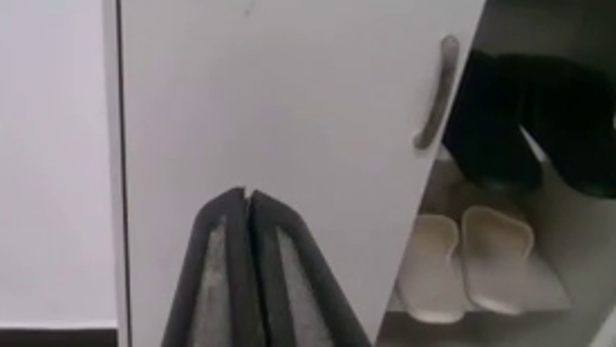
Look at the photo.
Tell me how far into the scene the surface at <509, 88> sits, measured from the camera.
0.743 meters
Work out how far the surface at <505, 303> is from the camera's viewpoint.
0.808 meters
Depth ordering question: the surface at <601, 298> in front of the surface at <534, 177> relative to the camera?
no
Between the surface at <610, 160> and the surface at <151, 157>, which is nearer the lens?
the surface at <151, 157>
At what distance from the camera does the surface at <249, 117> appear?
0.521 meters
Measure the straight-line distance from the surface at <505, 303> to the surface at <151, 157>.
0.453 meters
